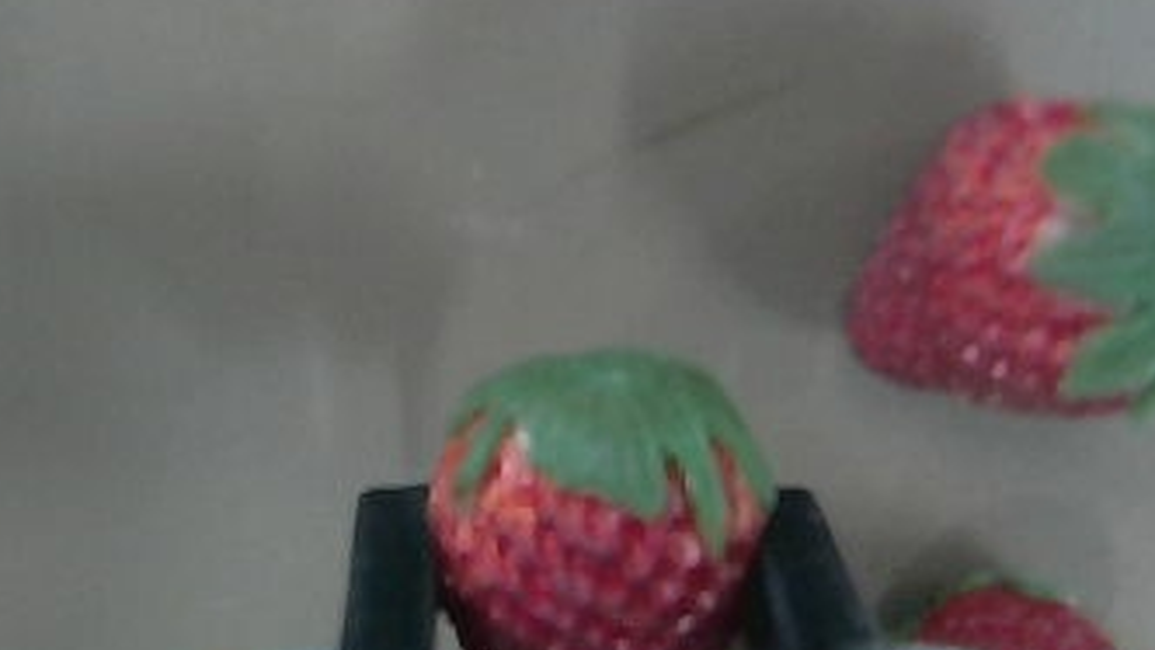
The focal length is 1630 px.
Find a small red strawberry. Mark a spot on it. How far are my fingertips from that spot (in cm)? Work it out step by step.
Where the fingertips would meet: pixel (591, 591), depth ≈ 15.9 cm
Small red strawberry: pixel (603, 495), depth ≈ 14.5 cm
Ahead = object depth - fingertip depth = 14.5 - 15.9 = -1.4 cm
Right of the fingertips ≈ 0.0 cm
Down from the fingertips ≈ -1.2 cm
Distance = √(ahead² + right² + down²) = √((-1.4)² + 0.0² + (-1.2)²) = 1.8 cm
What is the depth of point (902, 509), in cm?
18.8
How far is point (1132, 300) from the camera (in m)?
0.145
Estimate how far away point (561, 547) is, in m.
0.143
